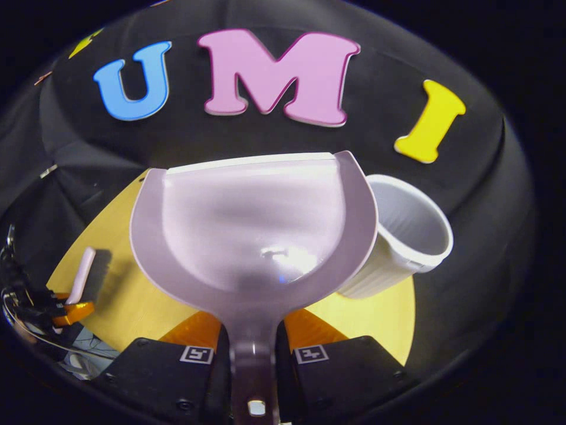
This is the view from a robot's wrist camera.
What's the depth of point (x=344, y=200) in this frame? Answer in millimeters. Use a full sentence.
Point (x=344, y=200) lies at roughly 170 millimeters from the camera.
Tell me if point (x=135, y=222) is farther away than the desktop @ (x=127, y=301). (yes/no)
No
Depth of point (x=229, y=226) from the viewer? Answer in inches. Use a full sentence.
Relative to the camera, point (x=229, y=226) sits at a depth of 6.4 inches.
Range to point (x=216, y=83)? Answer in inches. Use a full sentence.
From where the picture was taken, point (x=216, y=83) is about 9.6 inches away.
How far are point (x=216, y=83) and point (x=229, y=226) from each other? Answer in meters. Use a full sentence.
Point (x=216, y=83) and point (x=229, y=226) sit about 0.293 meters from each other.
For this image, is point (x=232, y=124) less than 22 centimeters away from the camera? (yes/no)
No
